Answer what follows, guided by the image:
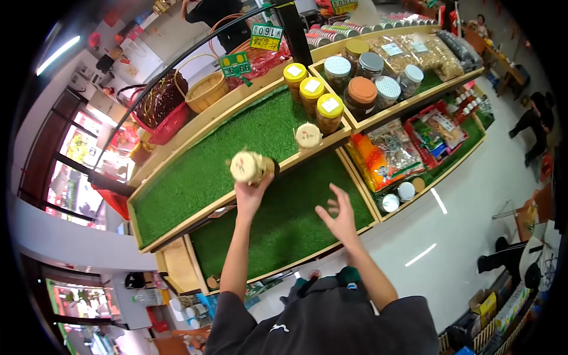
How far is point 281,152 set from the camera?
639 millimetres

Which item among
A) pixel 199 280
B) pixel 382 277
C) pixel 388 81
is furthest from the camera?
pixel 199 280

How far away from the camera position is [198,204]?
684 mm

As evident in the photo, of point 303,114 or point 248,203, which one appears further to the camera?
point 303,114

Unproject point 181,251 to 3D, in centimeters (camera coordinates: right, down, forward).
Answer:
(-88.9, 53.9, 123.5)

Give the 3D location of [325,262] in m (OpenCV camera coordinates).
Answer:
(0.340, 0.737, 1.635)

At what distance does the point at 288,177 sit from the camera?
0.917 m

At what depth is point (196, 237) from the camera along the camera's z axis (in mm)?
1131

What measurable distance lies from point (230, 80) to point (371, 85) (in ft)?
2.288

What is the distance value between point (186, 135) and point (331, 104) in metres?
0.692

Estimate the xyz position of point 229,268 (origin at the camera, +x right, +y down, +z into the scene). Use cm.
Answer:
(-15.6, 21.1, 41.8)

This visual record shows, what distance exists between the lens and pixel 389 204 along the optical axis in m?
0.787

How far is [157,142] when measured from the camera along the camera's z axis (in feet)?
2.211

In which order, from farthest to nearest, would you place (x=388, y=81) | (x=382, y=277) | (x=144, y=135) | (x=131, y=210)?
(x=144, y=135)
(x=131, y=210)
(x=388, y=81)
(x=382, y=277)

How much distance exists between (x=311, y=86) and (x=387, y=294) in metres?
0.605

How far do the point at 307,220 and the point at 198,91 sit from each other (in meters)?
0.965

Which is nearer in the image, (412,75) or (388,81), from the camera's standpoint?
(412,75)

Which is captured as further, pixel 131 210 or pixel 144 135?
pixel 144 135

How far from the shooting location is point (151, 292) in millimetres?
1412

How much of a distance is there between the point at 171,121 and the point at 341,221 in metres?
0.829

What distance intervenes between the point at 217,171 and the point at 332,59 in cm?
61.5

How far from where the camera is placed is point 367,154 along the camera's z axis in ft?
2.805

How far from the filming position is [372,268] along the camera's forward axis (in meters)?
0.394
